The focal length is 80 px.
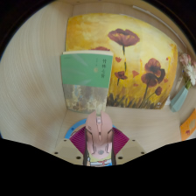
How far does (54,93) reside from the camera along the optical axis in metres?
0.221

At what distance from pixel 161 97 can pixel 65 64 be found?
440mm

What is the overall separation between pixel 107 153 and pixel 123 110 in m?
0.242

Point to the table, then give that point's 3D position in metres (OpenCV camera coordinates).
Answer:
(35, 105), at (-0.150, 0.018, 0.135)

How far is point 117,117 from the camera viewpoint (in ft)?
1.021

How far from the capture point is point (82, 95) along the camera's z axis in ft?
0.908

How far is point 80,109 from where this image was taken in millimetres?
315

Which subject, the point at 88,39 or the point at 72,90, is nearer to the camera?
the point at 88,39

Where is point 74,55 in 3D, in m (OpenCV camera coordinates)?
(-0.071, -0.128, 0.200)

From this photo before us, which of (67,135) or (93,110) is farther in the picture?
(93,110)

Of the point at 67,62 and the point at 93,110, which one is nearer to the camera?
the point at 67,62

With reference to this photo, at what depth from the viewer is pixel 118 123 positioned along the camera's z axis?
0.956ft

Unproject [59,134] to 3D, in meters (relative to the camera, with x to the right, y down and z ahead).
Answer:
(-0.155, 0.145, 0.249)

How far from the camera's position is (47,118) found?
187 mm

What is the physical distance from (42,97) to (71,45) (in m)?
0.200

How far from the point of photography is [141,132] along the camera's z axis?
25.6 centimetres

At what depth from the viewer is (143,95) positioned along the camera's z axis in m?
0.291

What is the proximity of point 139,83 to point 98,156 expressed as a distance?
27.7cm
